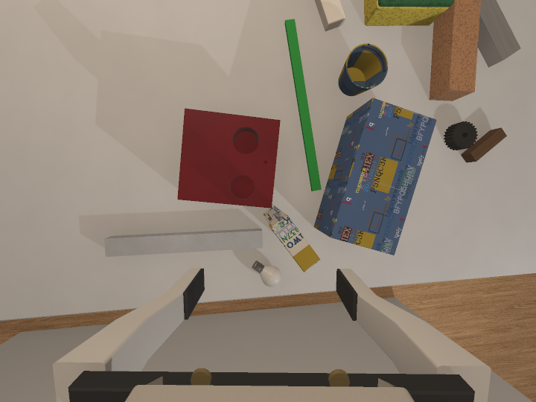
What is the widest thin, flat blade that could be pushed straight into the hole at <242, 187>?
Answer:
0.027 meters.
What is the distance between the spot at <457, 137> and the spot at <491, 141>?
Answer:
0.047 meters.
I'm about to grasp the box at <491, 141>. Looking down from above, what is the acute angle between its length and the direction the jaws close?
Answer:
39°.
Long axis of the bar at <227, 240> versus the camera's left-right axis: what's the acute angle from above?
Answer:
2°.
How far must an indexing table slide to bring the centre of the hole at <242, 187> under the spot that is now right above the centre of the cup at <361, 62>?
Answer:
0.199 meters.
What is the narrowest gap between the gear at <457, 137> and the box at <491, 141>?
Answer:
0.005 meters.
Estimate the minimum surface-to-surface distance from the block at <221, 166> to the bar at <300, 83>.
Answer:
0.034 meters.
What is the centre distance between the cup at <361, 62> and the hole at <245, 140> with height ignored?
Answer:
0.164 meters.
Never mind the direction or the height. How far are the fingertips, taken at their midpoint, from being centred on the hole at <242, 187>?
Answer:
0.057 meters.
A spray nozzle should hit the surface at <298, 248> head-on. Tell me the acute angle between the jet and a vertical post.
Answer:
0°.
